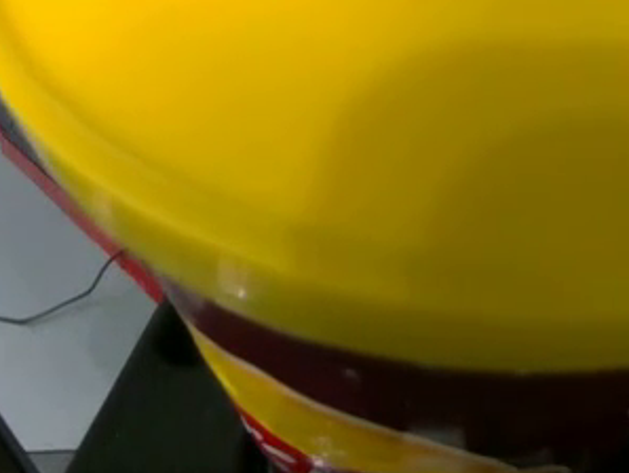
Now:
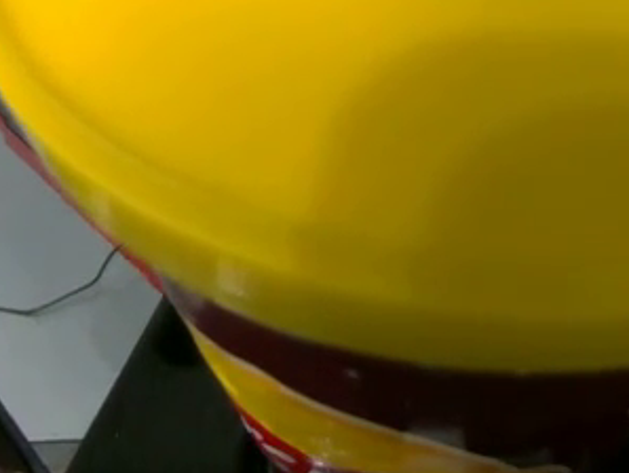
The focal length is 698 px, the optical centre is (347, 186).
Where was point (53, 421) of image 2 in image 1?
[48, 431]
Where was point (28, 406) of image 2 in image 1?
[23, 416]
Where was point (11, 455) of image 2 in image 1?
[8, 464]
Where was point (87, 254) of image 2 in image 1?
[82, 263]
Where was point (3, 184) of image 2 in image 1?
[0, 193]
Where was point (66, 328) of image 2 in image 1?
[62, 337]
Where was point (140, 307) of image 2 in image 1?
[136, 315]
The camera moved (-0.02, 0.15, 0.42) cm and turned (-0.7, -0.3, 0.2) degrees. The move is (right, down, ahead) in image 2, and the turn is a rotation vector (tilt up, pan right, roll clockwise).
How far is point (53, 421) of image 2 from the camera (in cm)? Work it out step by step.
In image 1: (48, 431)
Lens distortion: small
Without the rotation = (48, 431) rotated by (0.7, 0.3, -0.2) degrees = (54, 422)
Shift in x = 54 − 53 = 1 px, too small to triangulate
Estimated depth ≈ 120.0 cm
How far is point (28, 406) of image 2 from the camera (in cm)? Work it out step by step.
In image 1: (23, 416)
Lens distortion: small
Without the rotation = (23, 416) rotated by (0.7, 0.3, -0.2) degrees = (29, 407)
Shift in x = 29 − 28 = 1 px, too small to triangulate
Estimated depth ≈ 121.8 cm
